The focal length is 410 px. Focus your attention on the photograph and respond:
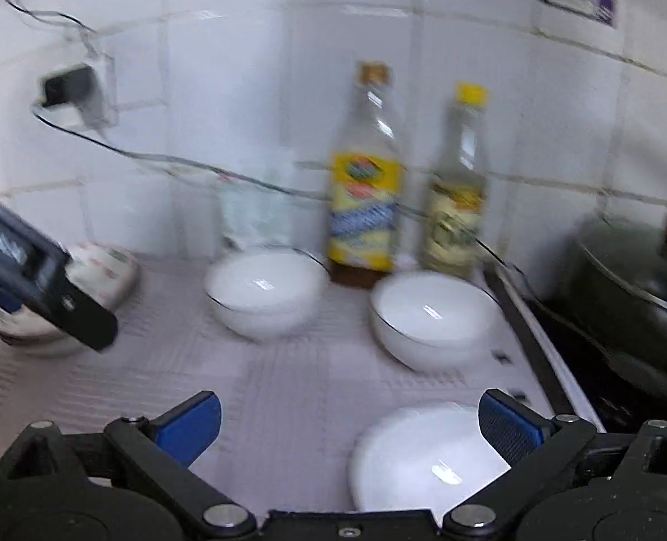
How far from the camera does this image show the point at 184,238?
551 mm

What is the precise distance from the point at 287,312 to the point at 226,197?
7.64 inches

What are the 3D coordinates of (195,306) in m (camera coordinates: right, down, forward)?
(-0.158, 0.040, 0.460)

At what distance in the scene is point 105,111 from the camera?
1.493ft

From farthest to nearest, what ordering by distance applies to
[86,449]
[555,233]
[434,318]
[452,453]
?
[555,233] > [434,318] > [452,453] > [86,449]

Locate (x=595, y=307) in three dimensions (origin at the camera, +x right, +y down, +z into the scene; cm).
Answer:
(28.3, 3.6, 38.8)

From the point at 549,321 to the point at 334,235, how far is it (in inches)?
11.64

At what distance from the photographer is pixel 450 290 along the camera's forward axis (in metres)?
0.407

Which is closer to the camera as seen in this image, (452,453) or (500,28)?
(452,453)

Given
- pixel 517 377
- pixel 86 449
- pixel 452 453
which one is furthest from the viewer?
pixel 517 377

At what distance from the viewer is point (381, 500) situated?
22.4 centimetres

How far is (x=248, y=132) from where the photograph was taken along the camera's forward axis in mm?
484

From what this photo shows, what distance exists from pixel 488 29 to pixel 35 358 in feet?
2.098

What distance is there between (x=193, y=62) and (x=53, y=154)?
0.246m

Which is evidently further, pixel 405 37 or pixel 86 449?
pixel 405 37

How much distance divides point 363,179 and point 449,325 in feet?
0.574

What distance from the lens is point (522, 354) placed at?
1.297ft

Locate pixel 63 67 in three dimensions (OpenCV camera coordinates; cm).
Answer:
(-35.8, -27.6, 42.1)

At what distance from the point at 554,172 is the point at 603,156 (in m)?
0.087

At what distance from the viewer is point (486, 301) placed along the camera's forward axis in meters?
0.382

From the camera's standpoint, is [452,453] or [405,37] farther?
[405,37]

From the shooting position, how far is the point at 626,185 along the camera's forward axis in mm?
506

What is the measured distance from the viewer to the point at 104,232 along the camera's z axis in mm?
543
